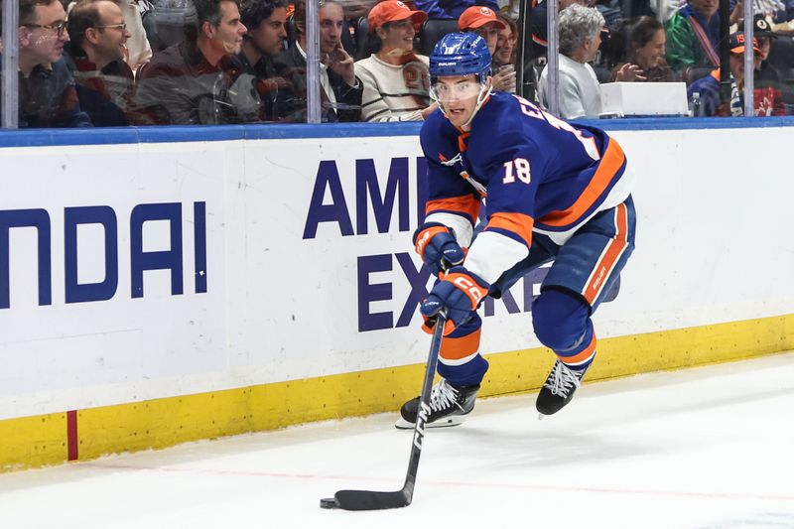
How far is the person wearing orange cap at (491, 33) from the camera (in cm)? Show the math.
Opposite edges: (467, 8), (515, 90)
True size ≈ 34.9 cm
Size in pixels = √((515 - 467)² + (90 - 8)²) = 95 px
Focal length ≈ 2710 px
Depth = focal length · true size / size in pixels = 2710 · 34.9 / 95 = 995.6 cm
